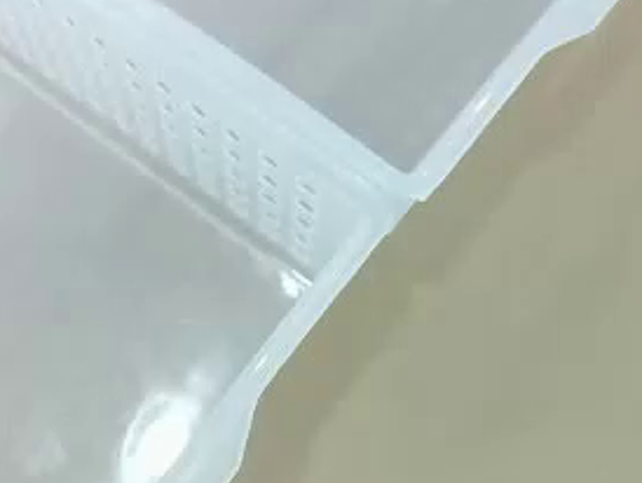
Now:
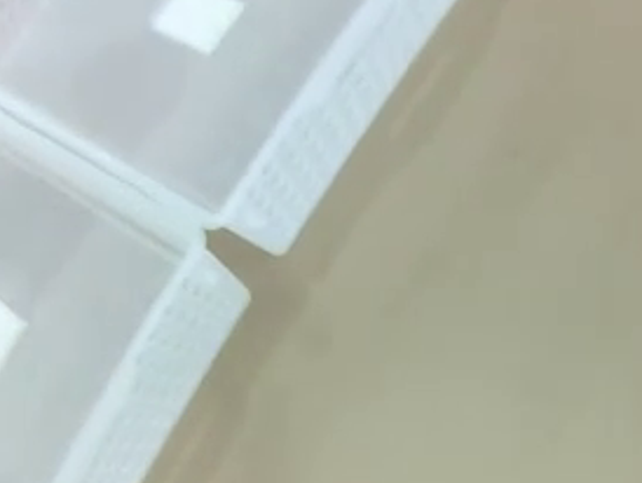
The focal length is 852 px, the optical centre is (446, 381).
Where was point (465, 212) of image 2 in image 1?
[639, 229]
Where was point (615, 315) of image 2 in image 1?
out of view
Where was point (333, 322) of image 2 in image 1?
[458, 350]
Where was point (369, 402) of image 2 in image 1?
[505, 470]
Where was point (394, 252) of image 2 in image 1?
[547, 265]
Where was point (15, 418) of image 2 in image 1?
out of view
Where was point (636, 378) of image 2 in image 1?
out of view
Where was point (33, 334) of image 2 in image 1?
out of view
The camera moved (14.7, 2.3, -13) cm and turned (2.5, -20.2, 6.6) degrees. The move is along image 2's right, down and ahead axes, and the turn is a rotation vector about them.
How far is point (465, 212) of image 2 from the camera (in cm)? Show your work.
Match in image 1: (639, 229)
Lens distortion: small
Corrected for the turn = (639, 229) rotated by (-2.5, 20.2, -6.6) degrees = (973, 203)
Disparity in x = 973 - 465 = 508 px
Pixels from centre = 973 - 446 = 527 px
Depth = (focal length * move right - pixels from centre * move ahead) / disparity = (852 * 14.7 - 527 * (-13)) / 508 = (12524.4 - (-6851)) / 508 = 19375.4 / 508 = 38.1 cm
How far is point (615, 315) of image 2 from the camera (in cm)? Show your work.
Match in image 1: out of view, so can't triangulate
Estimated depth ~ 35.6 cm
